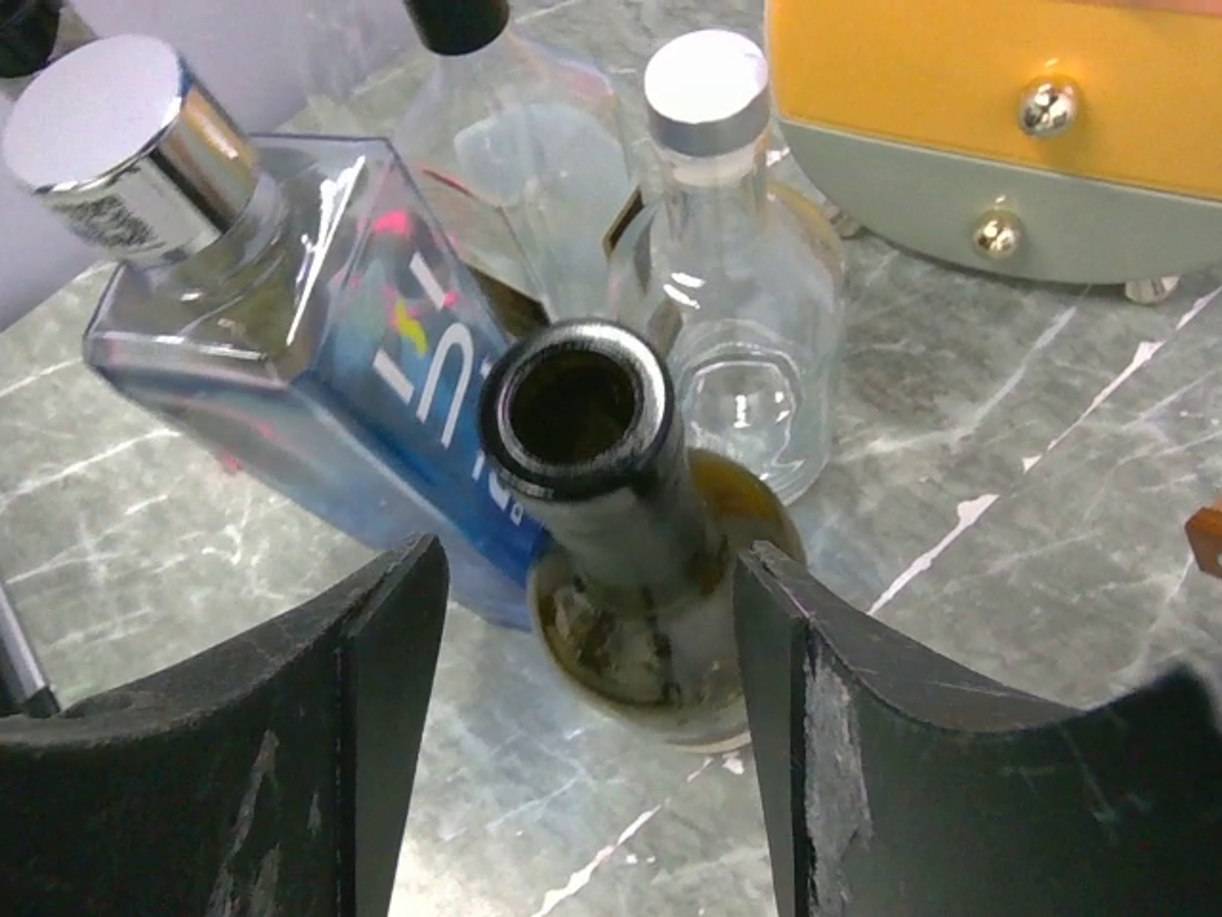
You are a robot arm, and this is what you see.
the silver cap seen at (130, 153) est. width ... 3.1 cm.
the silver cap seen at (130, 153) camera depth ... 12.9 cm.
